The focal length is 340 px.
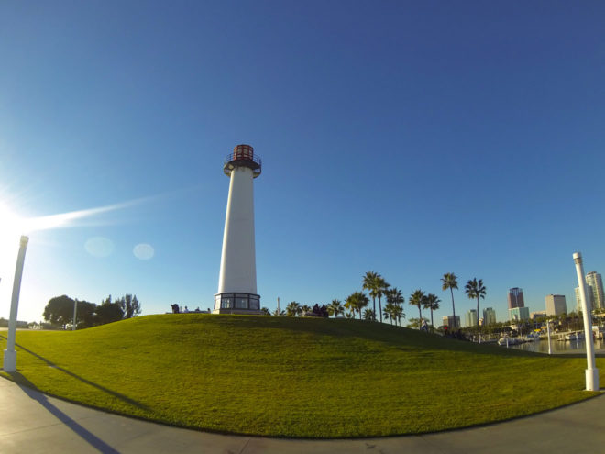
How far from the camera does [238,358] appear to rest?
19328 millimetres

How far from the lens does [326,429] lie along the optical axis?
8.62 meters

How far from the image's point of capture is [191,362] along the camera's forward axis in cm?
1781

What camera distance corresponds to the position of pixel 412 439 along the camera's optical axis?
802 centimetres

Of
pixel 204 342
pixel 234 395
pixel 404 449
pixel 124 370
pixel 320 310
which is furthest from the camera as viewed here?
pixel 320 310

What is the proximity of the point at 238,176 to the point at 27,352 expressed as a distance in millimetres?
32559

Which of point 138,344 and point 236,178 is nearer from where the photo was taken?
point 138,344

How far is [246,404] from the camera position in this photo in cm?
1089

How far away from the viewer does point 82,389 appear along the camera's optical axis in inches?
465

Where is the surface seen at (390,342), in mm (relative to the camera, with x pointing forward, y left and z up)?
(25984, -6752, -8908)

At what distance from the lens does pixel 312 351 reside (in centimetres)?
2134

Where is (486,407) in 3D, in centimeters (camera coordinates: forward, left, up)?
(1051, -573, -563)

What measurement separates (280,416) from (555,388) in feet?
36.1

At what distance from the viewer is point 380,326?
35.6m

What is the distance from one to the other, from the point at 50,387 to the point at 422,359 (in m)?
18.9

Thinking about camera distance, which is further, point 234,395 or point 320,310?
point 320,310

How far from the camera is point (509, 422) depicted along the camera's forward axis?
30.0 ft

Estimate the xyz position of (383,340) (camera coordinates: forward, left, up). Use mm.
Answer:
(26562, -6396, -8962)

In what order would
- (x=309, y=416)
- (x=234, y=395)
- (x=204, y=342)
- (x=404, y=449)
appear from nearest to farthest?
(x=404, y=449) → (x=309, y=416) → (x=234, y=395) → (x=204, y=342)

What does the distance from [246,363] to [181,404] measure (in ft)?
26.7

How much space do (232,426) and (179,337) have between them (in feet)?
55.1

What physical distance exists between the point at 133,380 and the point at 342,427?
9.44m
